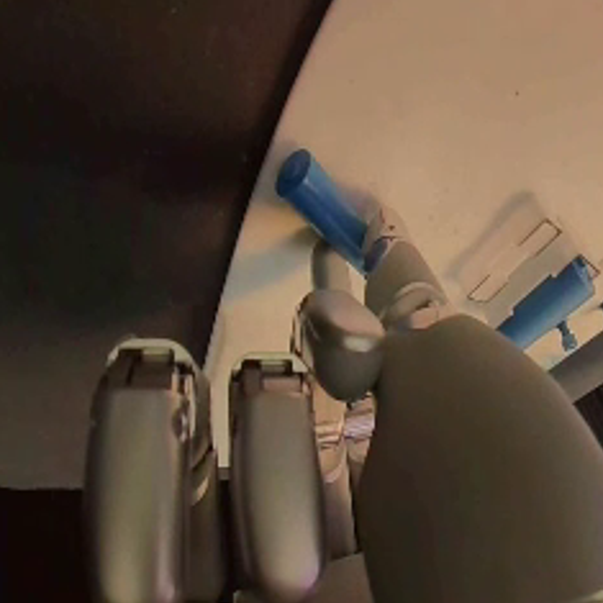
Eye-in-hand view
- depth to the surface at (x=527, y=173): 0.119 m.
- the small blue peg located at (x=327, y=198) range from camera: 0.113 m.
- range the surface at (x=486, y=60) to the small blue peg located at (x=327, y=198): 0.062 m.
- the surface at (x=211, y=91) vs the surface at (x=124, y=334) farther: The surface at (x=124, y=334).
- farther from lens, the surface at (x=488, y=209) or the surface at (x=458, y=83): The surface at (x=488, y=209).
